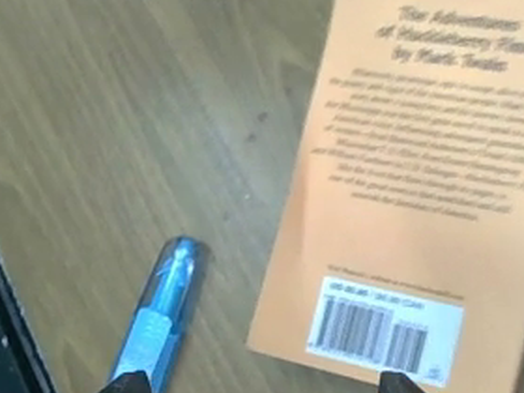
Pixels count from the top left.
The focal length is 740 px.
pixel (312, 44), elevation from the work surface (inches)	0.0
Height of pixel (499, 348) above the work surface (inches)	0.8
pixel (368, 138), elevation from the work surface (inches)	0.9
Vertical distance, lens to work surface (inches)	12.2
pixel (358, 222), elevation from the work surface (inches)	1.0
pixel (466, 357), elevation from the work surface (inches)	0.9
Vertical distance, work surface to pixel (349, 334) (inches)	1.0
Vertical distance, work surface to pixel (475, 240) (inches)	0.8
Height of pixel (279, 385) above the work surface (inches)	0.0
